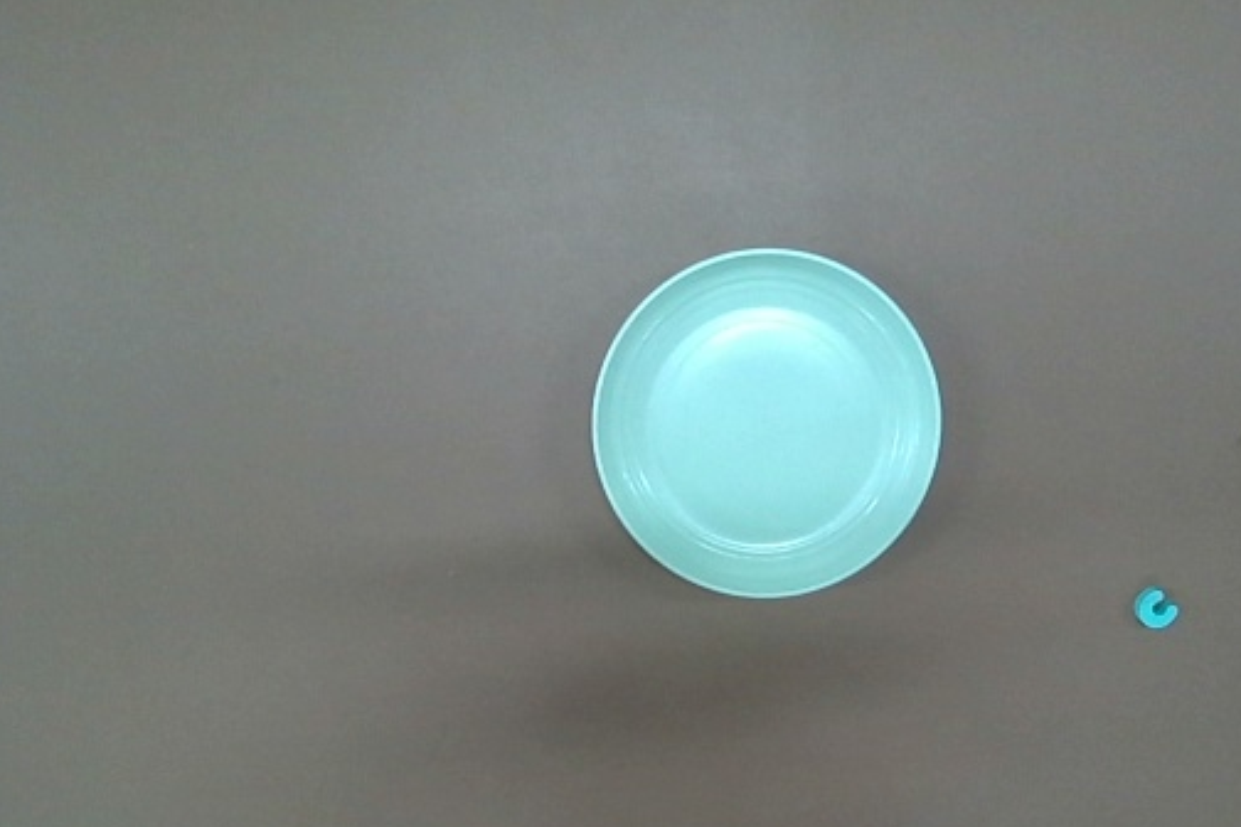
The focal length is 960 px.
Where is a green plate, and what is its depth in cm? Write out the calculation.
Location: (764, 404)
Endpoints: (767, 249), (767, 596)
Size in the image = 596 - 249 = 347 px
Real size ≈ 19.6 cm
Distance from the camera = focal length · real size / size in the image = 960 · 19.6 / 347 = 54.2 cm
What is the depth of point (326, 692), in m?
0.592
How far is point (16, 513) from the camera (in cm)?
56.3
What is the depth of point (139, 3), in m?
0.506
